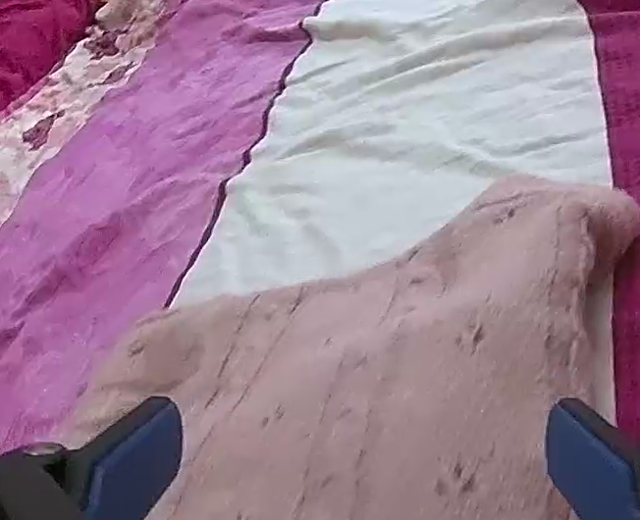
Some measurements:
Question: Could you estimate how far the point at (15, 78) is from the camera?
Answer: approx. 125.1 cm

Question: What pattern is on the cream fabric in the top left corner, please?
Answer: A reddish floral-like print

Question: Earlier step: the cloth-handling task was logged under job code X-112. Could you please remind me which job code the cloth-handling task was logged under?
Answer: X-112

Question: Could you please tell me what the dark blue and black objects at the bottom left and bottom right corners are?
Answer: The gripper's fingers

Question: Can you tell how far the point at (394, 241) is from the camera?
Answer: approx. 39.5 cm

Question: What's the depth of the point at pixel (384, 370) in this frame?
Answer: approx. 23.0 cm

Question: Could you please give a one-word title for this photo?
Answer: Fabrics

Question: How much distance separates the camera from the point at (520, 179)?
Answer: approx. 36.8 cm

